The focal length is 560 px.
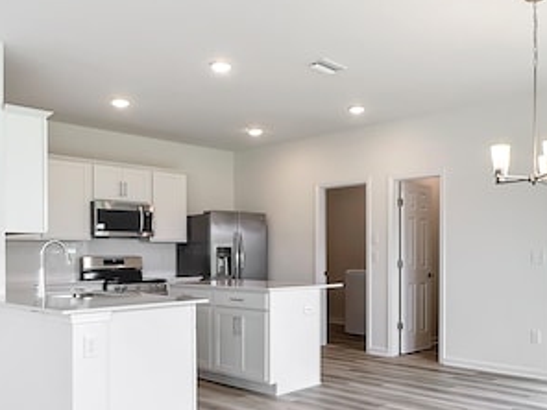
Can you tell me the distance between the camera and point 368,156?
663cm

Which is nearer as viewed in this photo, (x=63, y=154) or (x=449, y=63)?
(x=449, y=63)

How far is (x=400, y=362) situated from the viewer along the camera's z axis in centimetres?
592

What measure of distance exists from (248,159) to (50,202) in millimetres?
2923

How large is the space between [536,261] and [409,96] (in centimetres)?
198

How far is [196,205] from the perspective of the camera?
8.06 meters

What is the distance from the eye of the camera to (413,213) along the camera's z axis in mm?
6679

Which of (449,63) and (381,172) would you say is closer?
(449,63)

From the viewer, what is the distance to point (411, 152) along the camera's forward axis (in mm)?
6175

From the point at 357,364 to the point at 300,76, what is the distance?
311cm

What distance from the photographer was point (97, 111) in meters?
6.29

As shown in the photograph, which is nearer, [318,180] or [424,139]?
[424,139]

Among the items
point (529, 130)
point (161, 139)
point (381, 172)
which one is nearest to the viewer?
point (529, 130)

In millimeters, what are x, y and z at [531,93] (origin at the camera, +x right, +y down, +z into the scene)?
(2444, -1052, 5097)

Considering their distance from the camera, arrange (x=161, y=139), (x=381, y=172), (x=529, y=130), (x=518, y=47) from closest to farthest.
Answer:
1. (x=518, y=47)
2. (x=529, y=130)
3. (x=381, y=172)
4. (x=161, y=139)

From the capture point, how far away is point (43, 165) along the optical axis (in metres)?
4.52

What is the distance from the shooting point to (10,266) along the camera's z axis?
6.33 m

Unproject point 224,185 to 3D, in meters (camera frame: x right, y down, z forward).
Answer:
(-0.68, -0.27, 8.44)

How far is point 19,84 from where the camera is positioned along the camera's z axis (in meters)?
5.32

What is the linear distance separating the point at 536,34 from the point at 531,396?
287cm

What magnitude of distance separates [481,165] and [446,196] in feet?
1.67

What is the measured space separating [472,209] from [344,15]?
9.23 feet

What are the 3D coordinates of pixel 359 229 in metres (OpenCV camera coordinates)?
(1.41, 0.41, 8.88)
